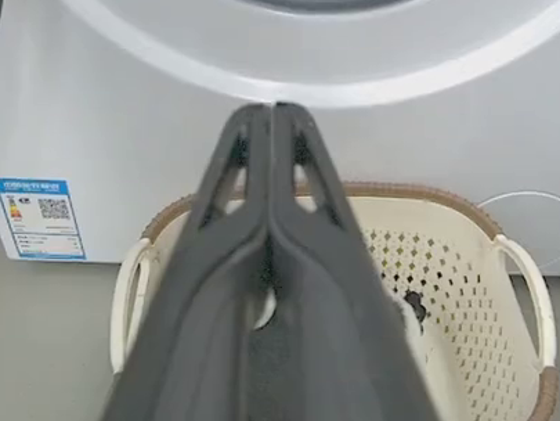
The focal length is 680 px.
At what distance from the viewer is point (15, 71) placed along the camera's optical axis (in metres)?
0.529

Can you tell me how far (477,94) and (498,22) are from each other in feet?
0.195

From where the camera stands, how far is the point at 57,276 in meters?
0.722

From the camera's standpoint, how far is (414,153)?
56.9 centimetres

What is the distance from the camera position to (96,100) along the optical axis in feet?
1.789

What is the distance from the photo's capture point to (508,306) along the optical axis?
530 mm

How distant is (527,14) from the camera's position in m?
0.488

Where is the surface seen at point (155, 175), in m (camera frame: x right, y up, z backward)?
(-0.110, 0.031, -0.601)

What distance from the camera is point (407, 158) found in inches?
22.60

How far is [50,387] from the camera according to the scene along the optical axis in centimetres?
63.7

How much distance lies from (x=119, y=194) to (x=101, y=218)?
0.124ft

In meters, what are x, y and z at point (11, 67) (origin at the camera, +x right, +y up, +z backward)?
(-0.213, 0.112, -0.526)

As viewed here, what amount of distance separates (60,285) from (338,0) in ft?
1.369

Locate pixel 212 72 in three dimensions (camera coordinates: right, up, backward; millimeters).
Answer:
(-55, 109, -534)

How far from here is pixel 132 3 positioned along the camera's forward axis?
1.642 ft
